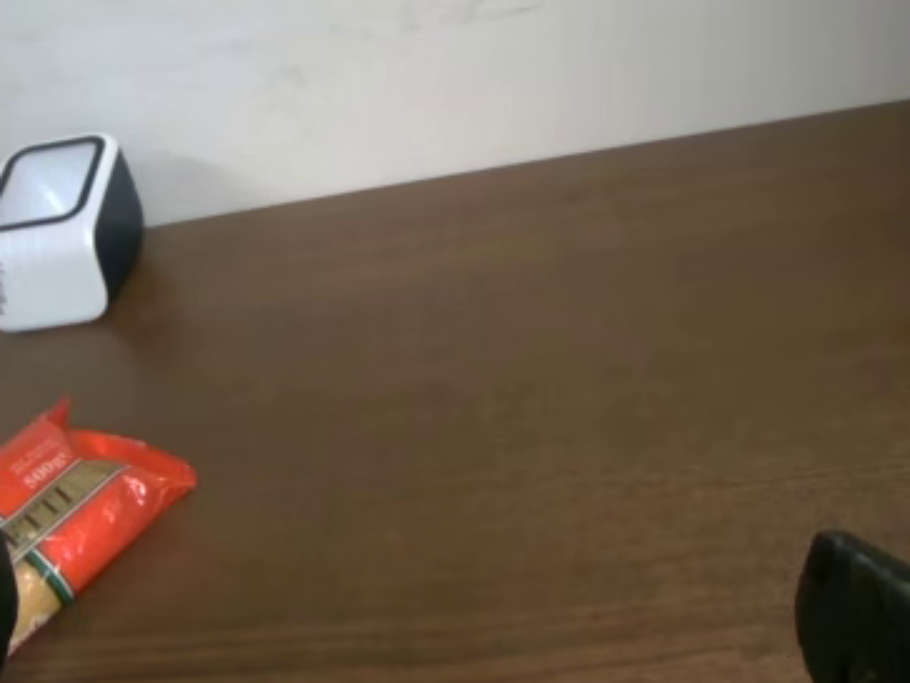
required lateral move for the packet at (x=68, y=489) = left
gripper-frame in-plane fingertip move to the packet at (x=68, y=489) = left by 5 inches, down by 6 inches
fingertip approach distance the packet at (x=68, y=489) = 8 inches
